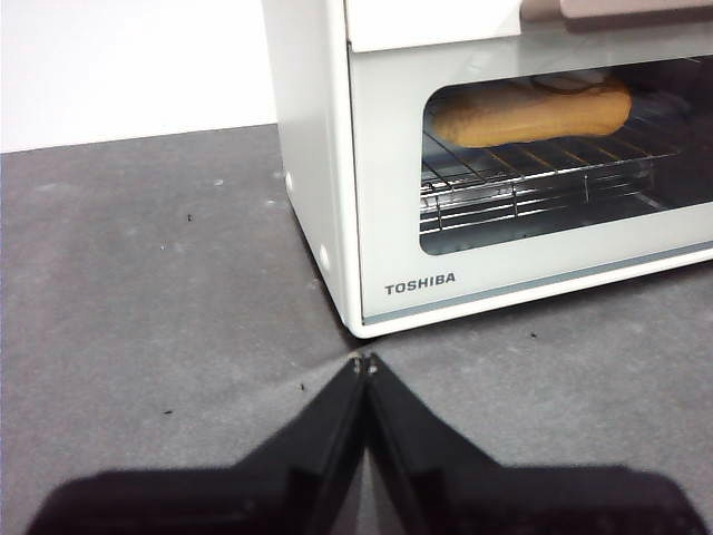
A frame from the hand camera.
the spot at (x=480, y=427) z distance from camera (cm) ... 25.4
the spot at (x=338, y=196) range from camera (cm) ... 23.3
the spot at (x=607, y=127) range from camera (cm) ... 33.8
the spot at (x=135, y=185) depth from viewpoint (cm) ... 53.6
depth of the spot at (x=667, y=17) (cm) ... 20.8
